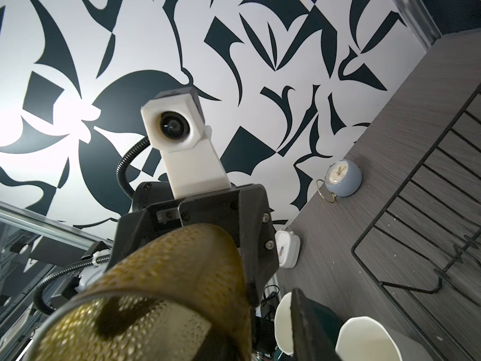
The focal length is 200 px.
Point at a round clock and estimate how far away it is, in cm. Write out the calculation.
Location: (342, 179)
Edge pixels: (332, 202), (351, 161)
Size in pixels = sqrt((351 - 332)^2 + (202 - 161)^2) = 45 px
True size ≈ 11.7 cm
Depth = focal length * true size / size in pixels = 200 * 11.7 / 45 = 52.0 cm
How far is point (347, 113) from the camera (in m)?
0.616
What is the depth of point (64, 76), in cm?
47.0
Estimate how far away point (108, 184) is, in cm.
59.1
